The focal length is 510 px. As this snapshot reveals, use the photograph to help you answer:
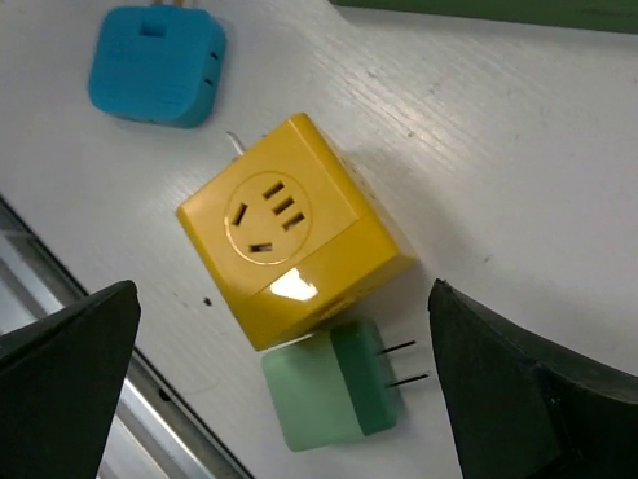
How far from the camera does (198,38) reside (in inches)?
9.12

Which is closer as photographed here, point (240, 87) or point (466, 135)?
point (466, 135)

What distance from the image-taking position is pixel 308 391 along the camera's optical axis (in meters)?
0.193

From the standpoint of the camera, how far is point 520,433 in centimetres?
9.0

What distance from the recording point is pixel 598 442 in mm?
67

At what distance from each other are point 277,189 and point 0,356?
0.099 m

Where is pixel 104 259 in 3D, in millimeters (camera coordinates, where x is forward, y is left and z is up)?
(256, 110, -10)

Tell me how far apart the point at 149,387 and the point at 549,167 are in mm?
202

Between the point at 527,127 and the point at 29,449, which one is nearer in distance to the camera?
the point at 29,449

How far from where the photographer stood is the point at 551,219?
7.78 inches

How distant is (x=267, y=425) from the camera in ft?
0.735

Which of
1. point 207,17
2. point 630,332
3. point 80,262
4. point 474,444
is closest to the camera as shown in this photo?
point 474,444

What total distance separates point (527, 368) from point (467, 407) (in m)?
0.033

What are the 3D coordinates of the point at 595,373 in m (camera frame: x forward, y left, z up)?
(0.086, -0.046, -0.022)

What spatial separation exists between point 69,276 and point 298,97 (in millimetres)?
153

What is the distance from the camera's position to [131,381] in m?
0.244

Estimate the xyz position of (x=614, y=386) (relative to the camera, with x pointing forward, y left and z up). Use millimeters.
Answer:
(79, -45, -22)

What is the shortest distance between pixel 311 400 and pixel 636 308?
12.3 cm

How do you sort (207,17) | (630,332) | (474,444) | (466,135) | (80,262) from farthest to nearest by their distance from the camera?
(80,262)
(207,17)
(466,135)
(630,332)
(474,444)

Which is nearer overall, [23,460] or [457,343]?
[23,460]

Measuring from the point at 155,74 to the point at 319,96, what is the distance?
7.8cm

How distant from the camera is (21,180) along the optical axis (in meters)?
0.276

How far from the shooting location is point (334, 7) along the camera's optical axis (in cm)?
23.0
